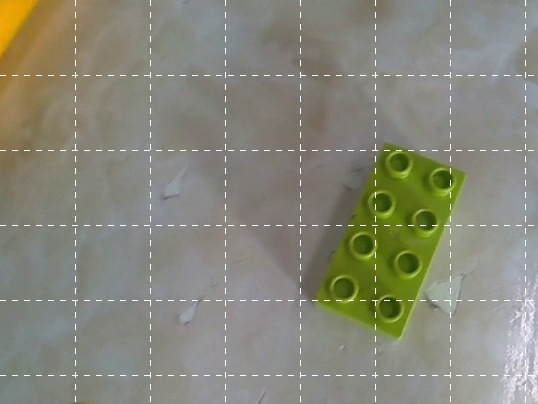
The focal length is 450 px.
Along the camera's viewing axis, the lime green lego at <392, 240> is 5.9 inches out.
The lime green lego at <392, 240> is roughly 1.2 inches across.
